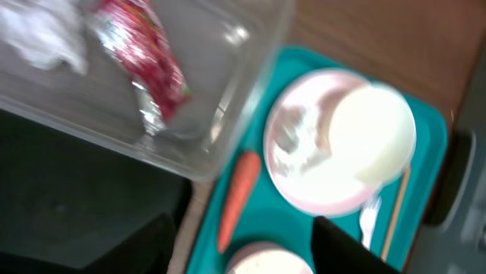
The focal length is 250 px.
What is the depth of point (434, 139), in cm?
36.7
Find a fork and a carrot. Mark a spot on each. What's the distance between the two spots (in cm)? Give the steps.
Fork: at (368, 215), depth ≈ 35.3 cm
Carrot: at (245, 173), depth ≈ 29.1 cm
Difference in the image plane ≈ 19.1 cm
Depth difference = 35.3 - 29.1 = 6.2 cm
Total distance = √(difference in the image plane² + depth difference²) = √(19.1² + 6.2²) = 20.1 cm
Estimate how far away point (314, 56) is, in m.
0.311
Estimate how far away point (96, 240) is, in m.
0.286
